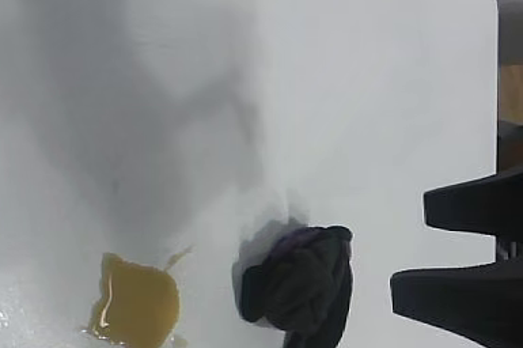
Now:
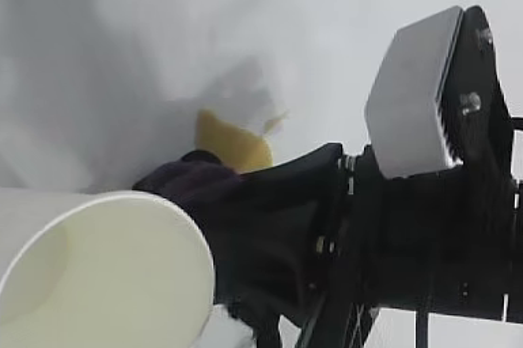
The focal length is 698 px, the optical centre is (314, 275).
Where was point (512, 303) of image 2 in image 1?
moved
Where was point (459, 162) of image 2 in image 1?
moved
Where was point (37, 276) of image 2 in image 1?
out of view
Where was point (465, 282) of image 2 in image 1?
moved
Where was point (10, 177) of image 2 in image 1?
out of view
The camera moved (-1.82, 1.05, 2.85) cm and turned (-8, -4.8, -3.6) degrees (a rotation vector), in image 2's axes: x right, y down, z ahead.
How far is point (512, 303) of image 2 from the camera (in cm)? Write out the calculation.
Same point in image 1: it moved, so can't triangulate
Depth by eye ≈ 23.3 cm
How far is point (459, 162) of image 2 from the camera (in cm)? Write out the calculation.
Same point in image 1: it moved, so can't triangulate
Depth by eye ≈ 20.8 cm
